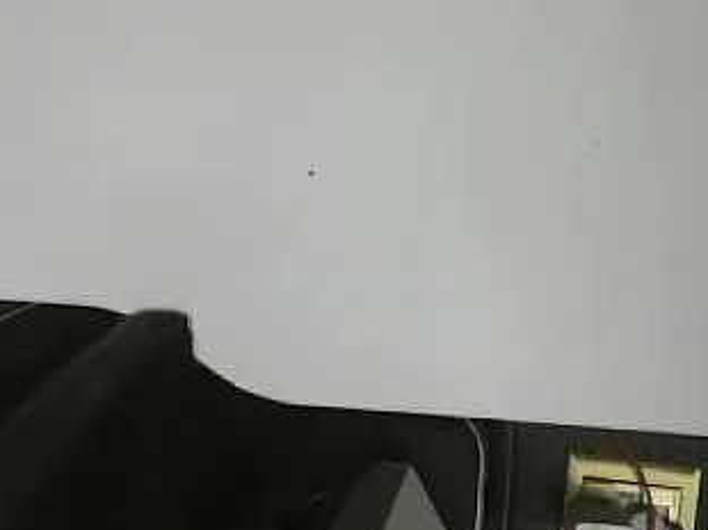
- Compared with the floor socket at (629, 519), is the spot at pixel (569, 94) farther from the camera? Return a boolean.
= False
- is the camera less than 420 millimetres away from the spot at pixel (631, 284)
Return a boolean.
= True
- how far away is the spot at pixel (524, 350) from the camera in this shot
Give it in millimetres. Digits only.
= 318
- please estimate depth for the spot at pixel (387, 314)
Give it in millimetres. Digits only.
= 324
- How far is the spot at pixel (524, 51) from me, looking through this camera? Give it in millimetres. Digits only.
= 306
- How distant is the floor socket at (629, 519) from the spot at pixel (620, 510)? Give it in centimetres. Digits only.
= 1.3
